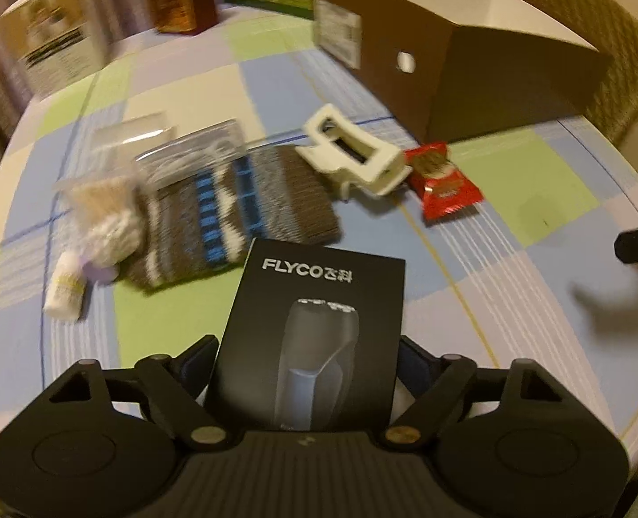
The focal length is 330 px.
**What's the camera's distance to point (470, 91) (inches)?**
about 9in

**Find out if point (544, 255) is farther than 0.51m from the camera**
no

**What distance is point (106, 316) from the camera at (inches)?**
about 8in

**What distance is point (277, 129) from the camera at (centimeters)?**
about 29cm

